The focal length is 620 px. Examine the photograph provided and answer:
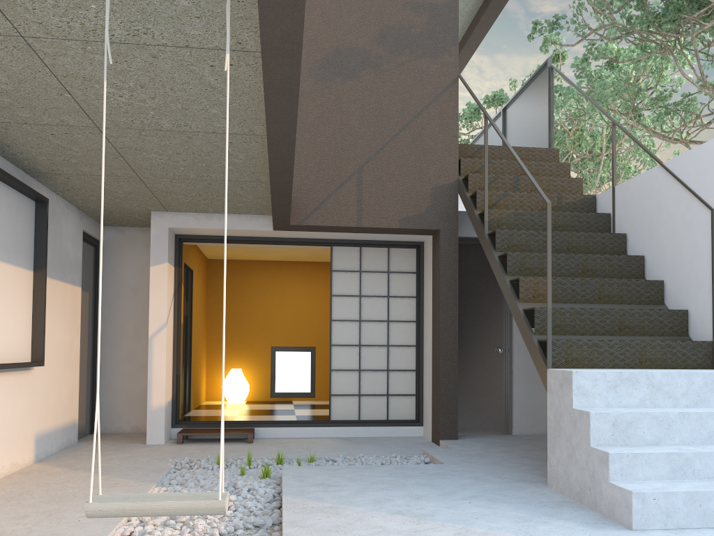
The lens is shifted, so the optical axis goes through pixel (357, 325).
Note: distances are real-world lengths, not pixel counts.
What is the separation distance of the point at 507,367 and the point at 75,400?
13.8 ft

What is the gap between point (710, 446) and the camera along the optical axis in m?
3.35

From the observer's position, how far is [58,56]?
2.72 meters

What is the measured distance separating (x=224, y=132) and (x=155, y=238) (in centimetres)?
243

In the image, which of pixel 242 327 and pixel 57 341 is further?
pixel 242 327

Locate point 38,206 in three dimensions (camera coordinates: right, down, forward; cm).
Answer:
(-243, -91, 469)

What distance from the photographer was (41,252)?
184 inches

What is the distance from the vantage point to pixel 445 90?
232 inches

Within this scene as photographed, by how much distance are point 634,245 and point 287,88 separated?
3404mm

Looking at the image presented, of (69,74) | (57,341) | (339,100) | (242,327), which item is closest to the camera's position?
(69,74)

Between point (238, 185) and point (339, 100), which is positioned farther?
point (339, 100)

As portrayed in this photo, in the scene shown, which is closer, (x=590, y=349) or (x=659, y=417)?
(x=659, y=417)

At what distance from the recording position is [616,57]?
9.68 m

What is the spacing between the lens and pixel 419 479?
4.02m

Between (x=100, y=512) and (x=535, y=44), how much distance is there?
19.3 meters

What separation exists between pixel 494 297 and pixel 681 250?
7.09 feet

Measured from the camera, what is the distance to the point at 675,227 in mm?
4424

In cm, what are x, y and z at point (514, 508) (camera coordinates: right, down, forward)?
(85, 97, 330)

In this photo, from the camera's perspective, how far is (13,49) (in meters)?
2.65

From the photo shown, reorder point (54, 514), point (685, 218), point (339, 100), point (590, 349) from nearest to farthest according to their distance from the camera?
point (54, 514)
point (590, 349)
point (685, 218)
point (339, 100)

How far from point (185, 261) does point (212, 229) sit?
1142mm

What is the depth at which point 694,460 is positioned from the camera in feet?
10.4

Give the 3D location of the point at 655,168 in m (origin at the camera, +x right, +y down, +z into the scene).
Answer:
(2.27, -1.19, 4.67)
